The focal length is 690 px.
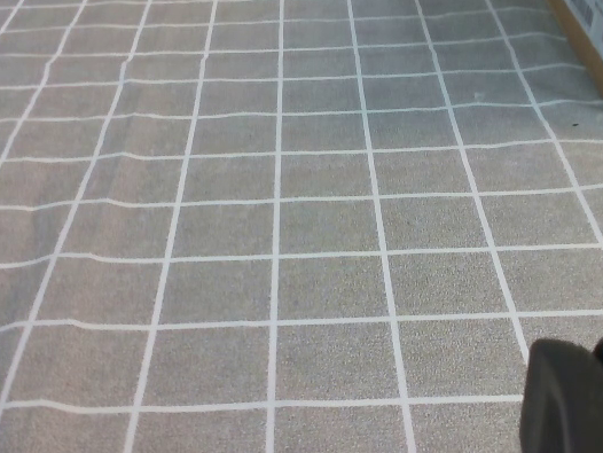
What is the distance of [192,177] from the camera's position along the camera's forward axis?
372 mm

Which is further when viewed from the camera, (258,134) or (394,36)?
(394,36)

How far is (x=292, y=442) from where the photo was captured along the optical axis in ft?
0.811

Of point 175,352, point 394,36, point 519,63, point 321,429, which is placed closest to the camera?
point 321,429

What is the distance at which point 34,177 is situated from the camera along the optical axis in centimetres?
37.8

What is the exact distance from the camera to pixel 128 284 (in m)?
0.312

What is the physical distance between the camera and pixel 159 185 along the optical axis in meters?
0.367

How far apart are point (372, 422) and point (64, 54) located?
0.354 metres

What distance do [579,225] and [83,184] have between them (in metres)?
0.250

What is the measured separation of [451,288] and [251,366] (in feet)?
0.307

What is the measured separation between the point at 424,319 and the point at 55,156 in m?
0.228

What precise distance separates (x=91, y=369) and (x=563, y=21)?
0.373 meters

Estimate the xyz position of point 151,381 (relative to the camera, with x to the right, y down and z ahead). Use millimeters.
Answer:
(-58, 60, 271)

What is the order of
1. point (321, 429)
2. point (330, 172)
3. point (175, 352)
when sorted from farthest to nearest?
point (330, 172) > point (175, 352) > point (321, 429)

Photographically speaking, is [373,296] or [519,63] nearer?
[373,296]

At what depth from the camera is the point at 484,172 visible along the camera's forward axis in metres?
0.362

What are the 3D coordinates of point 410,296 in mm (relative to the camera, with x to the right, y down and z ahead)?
(47, 30, 298)

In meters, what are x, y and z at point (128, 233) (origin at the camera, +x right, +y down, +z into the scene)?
(-0.083, 0.003, 0.339)

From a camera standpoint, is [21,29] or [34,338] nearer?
[34,338]

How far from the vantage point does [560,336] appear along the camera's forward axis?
277 millimetres

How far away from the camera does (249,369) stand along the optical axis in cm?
27.3

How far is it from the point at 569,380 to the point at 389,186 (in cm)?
26.8

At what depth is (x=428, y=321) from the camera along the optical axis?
0.941 feet
